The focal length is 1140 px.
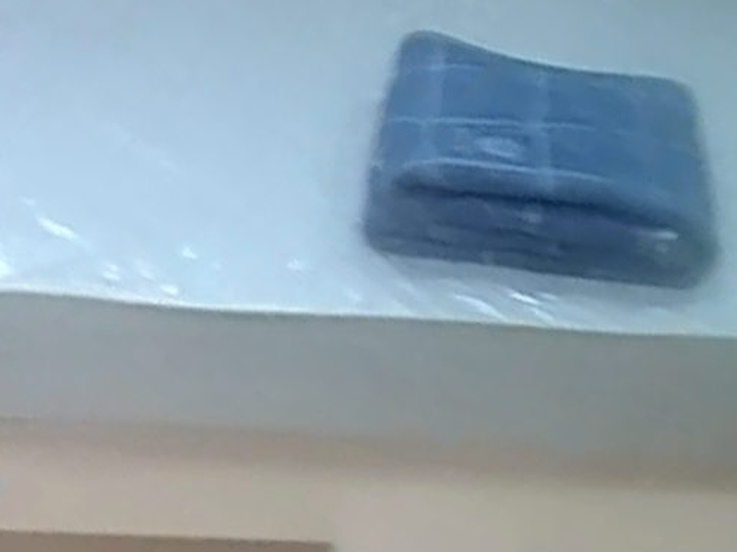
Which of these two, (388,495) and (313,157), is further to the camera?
(313,157)

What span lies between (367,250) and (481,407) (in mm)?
272

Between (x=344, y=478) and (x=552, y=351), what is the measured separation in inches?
13.30

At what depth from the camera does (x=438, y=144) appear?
1616 millimetres

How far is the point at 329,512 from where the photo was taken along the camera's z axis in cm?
154.3

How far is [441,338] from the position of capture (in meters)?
1.557

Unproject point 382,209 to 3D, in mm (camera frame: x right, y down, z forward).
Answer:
(20, -94, 1613)

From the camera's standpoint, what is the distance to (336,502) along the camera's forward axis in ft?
5.092

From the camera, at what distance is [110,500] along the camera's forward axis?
1568 millimetres

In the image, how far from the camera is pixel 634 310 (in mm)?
1566

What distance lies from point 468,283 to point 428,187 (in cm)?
14.6

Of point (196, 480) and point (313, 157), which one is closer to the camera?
point (196, 480)

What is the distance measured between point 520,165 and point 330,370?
39.2 centimetres

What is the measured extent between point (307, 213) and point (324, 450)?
1.201 ft

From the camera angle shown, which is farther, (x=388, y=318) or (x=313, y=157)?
(x=313, y=157)

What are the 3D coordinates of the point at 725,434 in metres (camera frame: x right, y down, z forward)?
(0.521, 0.231, 1.634)

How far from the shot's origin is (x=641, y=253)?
1.541 metres

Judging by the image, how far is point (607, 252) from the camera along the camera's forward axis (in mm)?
1535

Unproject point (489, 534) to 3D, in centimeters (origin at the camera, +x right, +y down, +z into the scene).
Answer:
(15.8, 34.0, 148.5)

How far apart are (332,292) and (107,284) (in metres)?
0.300

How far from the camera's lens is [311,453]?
1.595 meters
